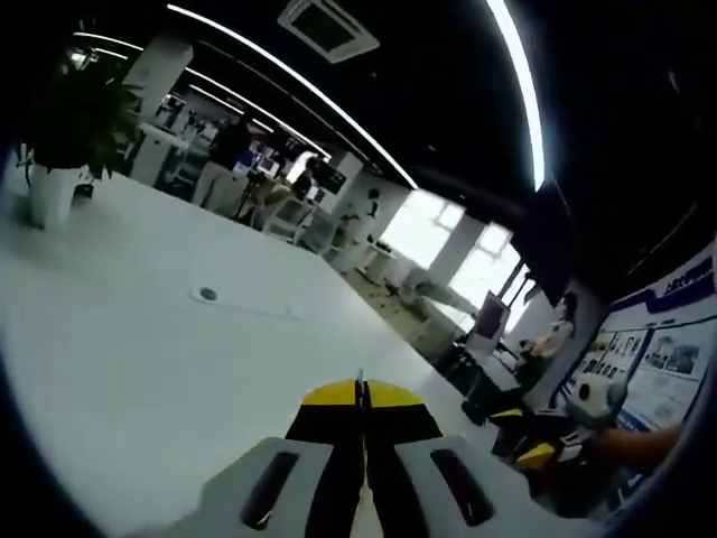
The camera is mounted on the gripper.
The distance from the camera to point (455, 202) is 5.2 meters.
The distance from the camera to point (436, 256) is 5.1 meters.
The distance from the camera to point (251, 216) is 2.6 meters.
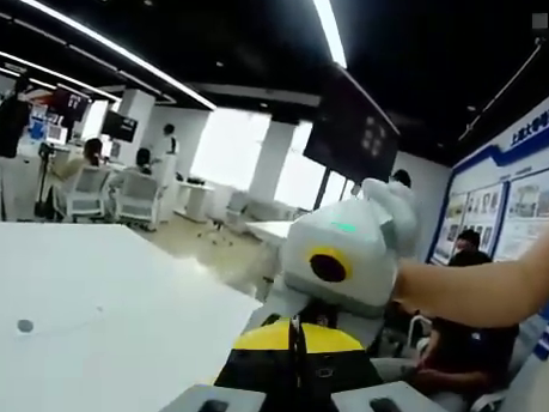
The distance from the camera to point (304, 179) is 5.0 meters.
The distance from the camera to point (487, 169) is 2.3 meters.
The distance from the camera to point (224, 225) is 4.9 meters.
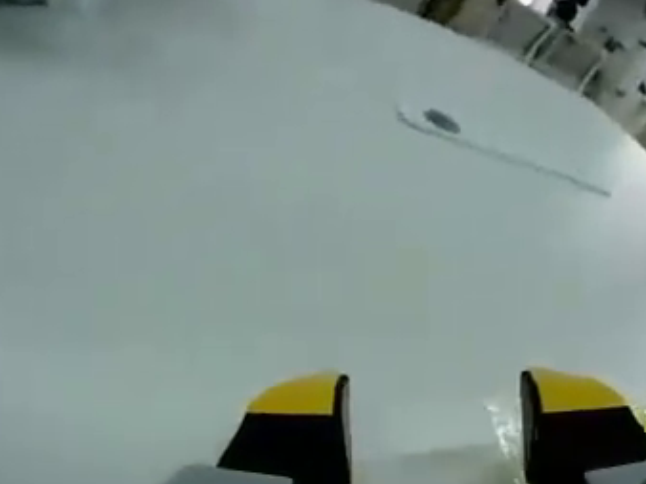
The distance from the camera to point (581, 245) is 0.3 meters.
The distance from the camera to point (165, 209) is 0.2 meters.
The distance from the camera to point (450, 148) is 0.3 meters.
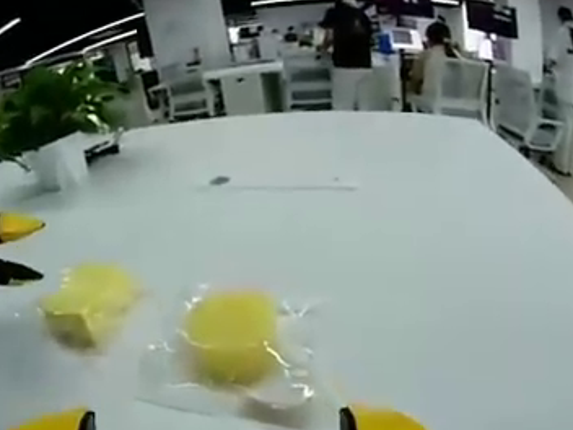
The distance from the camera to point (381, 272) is 0.4 meters.
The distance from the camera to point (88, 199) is 0.7 meters.
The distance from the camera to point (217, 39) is 4.9 meters.
